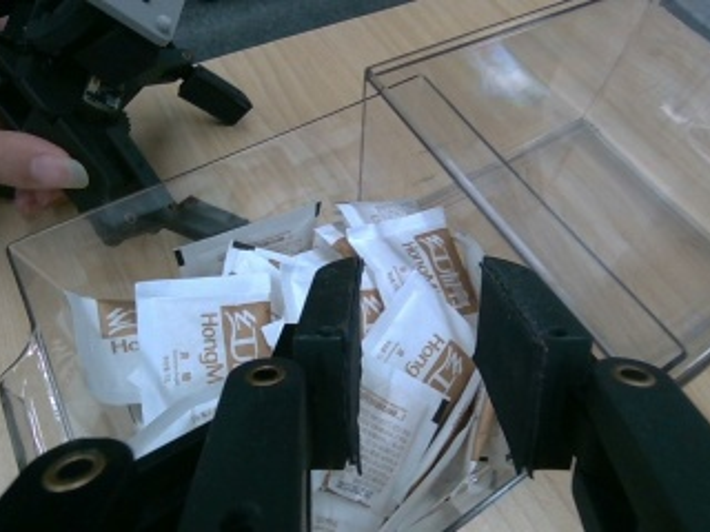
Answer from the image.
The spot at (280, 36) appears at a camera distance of 133.2cm.
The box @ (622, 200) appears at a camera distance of 30.3cm.
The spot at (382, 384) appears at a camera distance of 17.8cm.
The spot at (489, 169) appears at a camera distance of 17.3cm.
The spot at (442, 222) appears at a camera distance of 22.8cm.
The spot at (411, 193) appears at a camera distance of 23.2cm.
